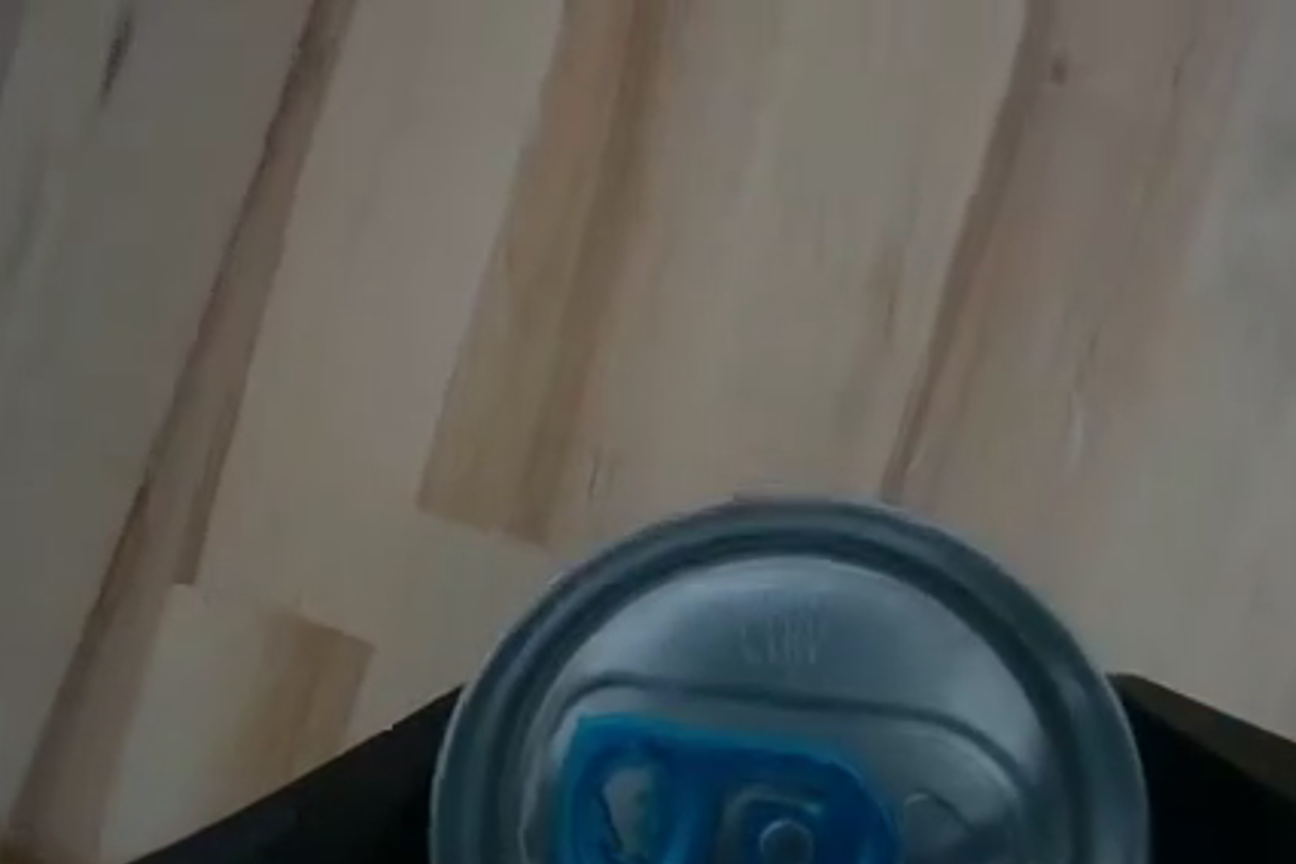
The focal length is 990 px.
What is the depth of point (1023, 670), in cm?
8.0
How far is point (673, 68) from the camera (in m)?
0.207
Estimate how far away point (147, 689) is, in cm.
21.2
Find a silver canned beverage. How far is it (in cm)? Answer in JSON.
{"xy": [789, 832], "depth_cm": 7.6}
